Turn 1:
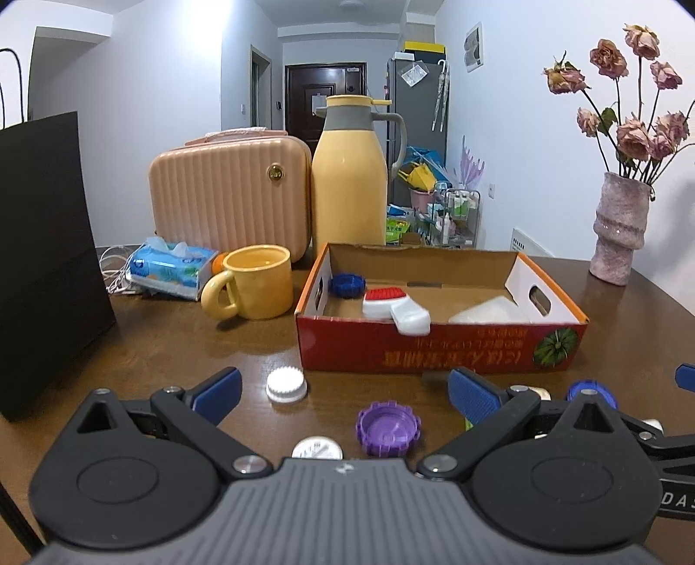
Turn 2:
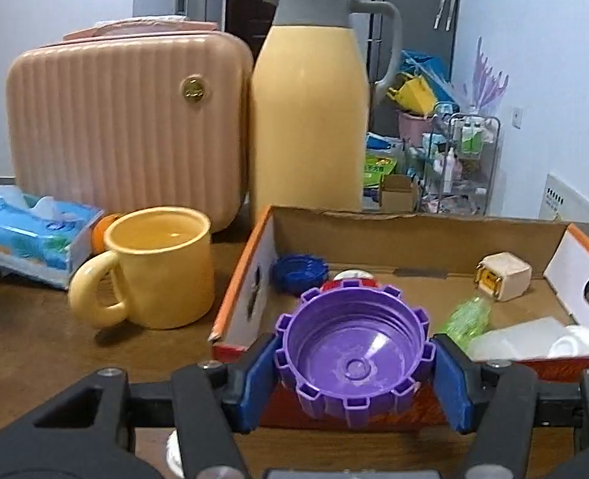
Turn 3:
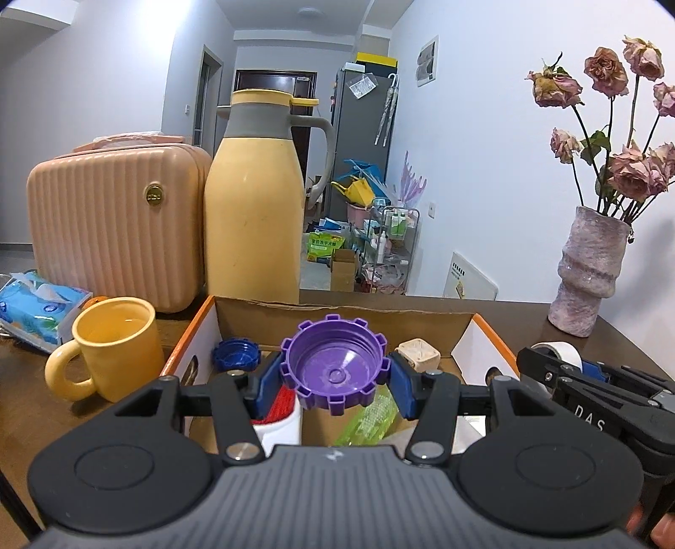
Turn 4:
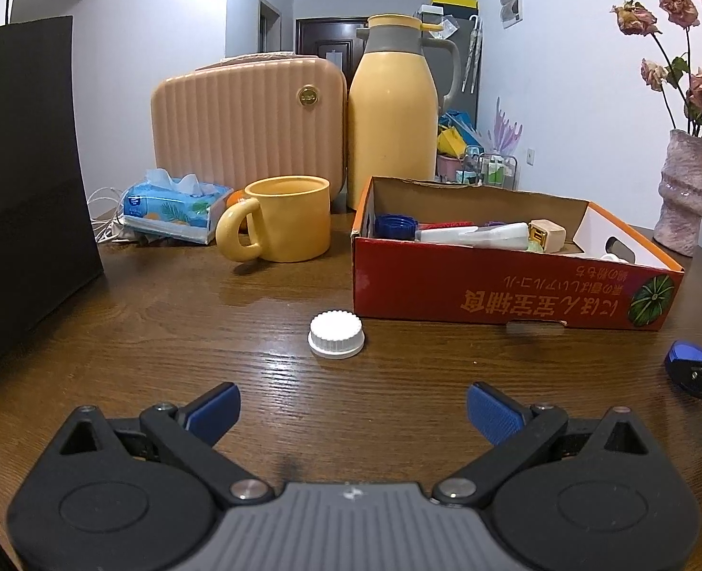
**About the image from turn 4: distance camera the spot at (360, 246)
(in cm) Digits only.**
25.8

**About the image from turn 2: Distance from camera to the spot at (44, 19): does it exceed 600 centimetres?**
No

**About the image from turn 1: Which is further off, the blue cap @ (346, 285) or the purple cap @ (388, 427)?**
blue cap

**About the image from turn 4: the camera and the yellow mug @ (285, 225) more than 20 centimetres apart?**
Yes

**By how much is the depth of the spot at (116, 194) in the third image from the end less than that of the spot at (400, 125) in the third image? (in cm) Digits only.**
191.8

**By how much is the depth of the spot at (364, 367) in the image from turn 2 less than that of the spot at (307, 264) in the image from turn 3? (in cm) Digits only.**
262.2

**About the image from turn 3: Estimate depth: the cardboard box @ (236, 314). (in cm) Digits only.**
35.5

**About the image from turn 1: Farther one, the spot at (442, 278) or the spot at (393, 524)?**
spot at (442, 278)

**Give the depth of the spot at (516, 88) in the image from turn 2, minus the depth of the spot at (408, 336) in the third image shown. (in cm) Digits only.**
136.6

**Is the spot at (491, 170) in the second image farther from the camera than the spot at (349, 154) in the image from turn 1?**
Yes

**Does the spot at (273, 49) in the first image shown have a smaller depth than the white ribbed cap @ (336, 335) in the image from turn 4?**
No

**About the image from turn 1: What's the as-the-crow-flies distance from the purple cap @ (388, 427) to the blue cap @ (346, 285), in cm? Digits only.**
28.0

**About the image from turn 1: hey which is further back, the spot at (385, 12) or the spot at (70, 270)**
spot at (385, 12)

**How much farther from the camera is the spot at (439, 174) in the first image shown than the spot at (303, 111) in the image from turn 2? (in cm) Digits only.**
188.8

